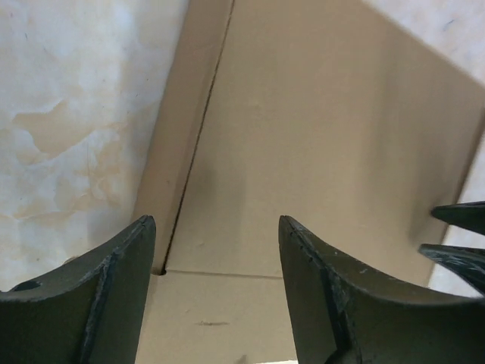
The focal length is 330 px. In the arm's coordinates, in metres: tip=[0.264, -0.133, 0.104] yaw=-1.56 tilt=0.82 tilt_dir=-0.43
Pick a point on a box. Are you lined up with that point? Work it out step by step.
Box: at (323, 119)
Where the gripper would land if it went straight down: (196, 212)
Gap right in the image ≈ 0.084 m
Gap up in the image ≈ 0.050 m
Image right, in the arm's axes = (cos(yaw), sin(yaw)) = (cos(-1.56), sin(-1.56)) = (0.011, -1.000)
Image up, in the arm's axes = (-sin(yaw), cos(yaw)) = (1.000, 0.011)
Move = gap right × image right + gap up × image up = 0.084 × (0.011, -1.000) + 0.050 × (1.000, 0.011) = (0.051, -0.083) m
New position = tip + move = (0.264, -0.133) + (0.051, -0.083) = (0.315, -0.216) m
Distance to move = √(0.051² + (-0.083)²) = 0.097 m
Lined up (within 0.02 m)? 0.097 ≥ 0.02, so no
